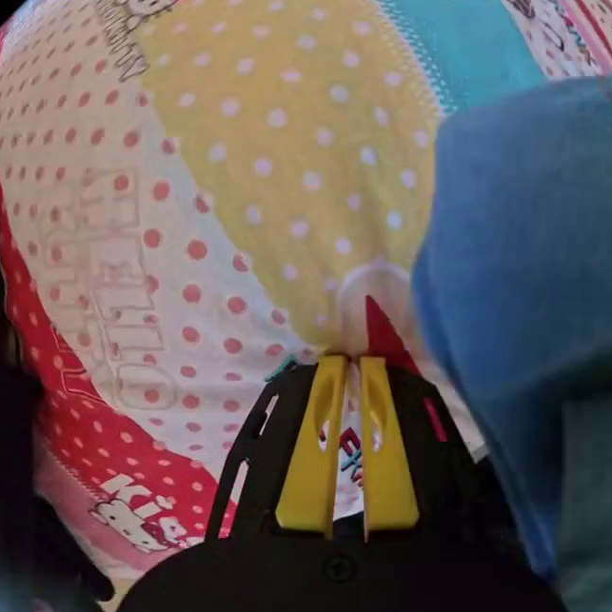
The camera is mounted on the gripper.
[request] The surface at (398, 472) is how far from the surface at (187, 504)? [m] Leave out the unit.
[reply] 0.187
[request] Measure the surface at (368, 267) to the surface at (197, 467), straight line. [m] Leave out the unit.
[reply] 0.160
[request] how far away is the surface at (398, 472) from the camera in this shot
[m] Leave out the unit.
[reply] 0.061
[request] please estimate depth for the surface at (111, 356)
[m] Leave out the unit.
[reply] 0.130
